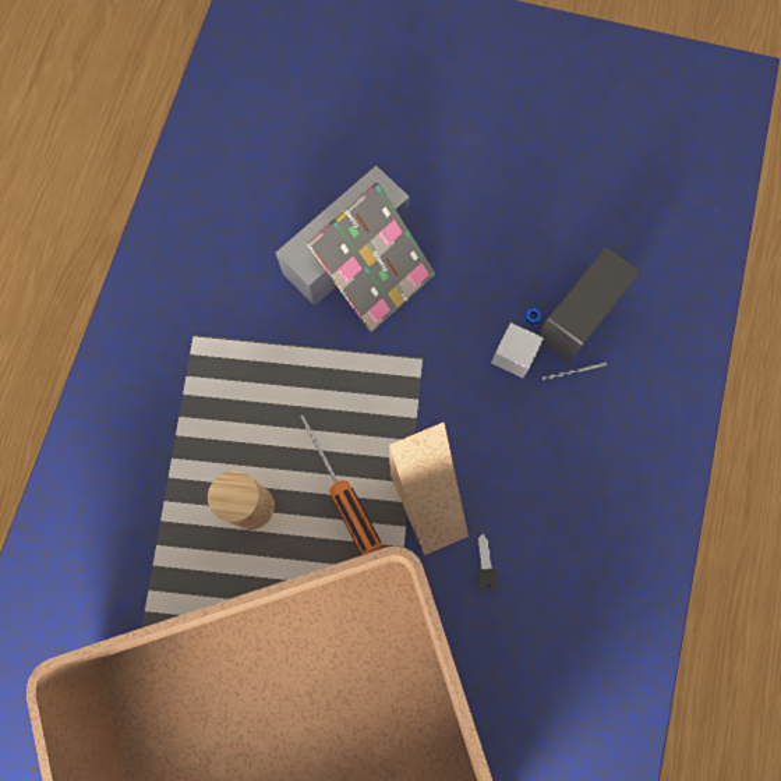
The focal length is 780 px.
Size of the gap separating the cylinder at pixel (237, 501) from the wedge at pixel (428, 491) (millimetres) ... 109 mm
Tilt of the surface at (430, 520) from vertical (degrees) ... 27 deg
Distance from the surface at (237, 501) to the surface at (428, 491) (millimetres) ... 154 mm
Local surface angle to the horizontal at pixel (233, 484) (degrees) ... 0 deg
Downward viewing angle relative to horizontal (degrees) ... 76 deg
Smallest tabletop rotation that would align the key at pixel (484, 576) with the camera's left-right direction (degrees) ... 85 deg
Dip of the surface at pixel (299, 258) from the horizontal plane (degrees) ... 0 deg
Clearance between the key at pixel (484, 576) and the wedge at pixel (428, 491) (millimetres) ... 9 mm
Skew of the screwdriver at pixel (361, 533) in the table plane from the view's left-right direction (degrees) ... 62 deg
